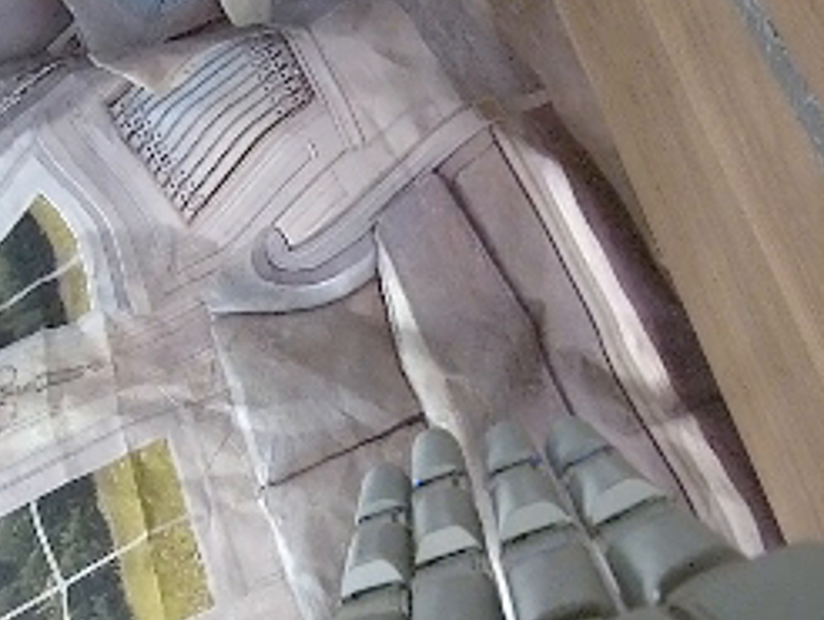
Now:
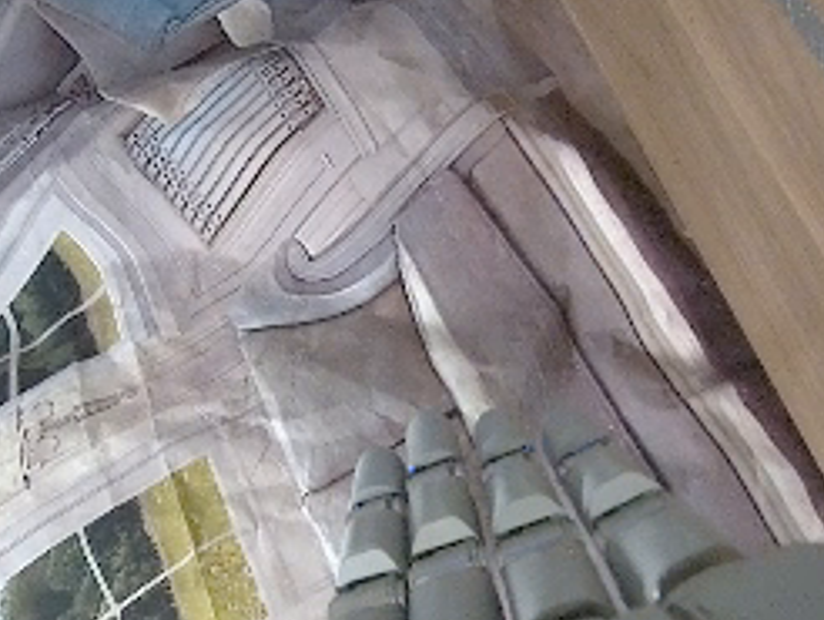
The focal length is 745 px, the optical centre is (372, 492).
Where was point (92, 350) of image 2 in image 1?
[60, 319]
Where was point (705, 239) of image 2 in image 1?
[679, 269]
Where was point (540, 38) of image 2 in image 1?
[535, 49]
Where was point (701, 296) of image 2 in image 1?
[672, 325]
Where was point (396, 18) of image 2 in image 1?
[394, 14]
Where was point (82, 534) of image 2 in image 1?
[33, 506]
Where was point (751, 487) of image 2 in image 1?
[705, 518]
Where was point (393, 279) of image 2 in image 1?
[371, 277]
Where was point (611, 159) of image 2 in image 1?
[594, 178]
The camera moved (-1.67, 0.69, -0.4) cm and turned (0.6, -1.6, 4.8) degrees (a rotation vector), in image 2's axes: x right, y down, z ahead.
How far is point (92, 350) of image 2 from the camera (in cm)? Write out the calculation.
Match in image 1: (60, 319)
Lens distortion: small, but non-square pixels can throw off triangulation
Depth ≈ 78.0 cm
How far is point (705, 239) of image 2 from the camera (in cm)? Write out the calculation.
Match in image 1: (679, 269)
Lens distortion: small, but non-square pixels can throw off triangulation
Depth ≈ 57.0 cm
